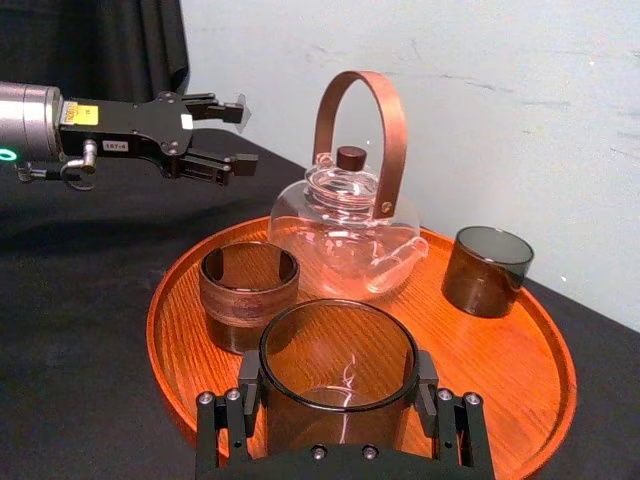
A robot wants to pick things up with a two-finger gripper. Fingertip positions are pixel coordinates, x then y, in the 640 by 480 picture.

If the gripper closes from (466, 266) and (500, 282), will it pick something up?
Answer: No

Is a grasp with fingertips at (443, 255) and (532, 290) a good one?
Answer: Yes

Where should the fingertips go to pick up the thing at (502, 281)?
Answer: [[438, 257], [535, 287]]

